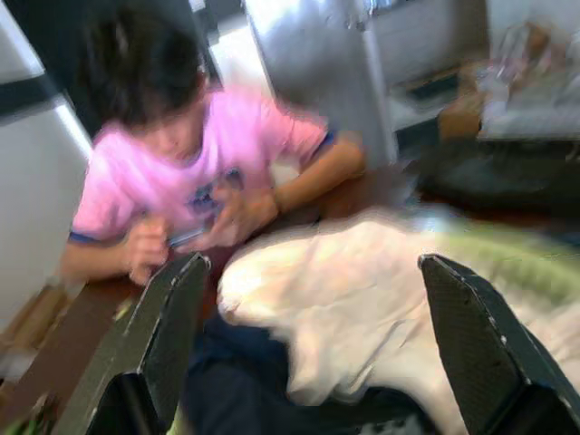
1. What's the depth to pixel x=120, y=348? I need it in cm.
approx. 7.0 centimetres
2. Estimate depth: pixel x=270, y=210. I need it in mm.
approx. 643 millimetres
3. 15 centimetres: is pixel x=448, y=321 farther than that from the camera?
no
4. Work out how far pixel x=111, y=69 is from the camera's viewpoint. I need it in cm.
approx. 51.7 centimetres
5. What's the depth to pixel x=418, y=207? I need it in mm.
approx. 570 millimetres
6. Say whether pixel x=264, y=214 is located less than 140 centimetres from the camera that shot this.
yes
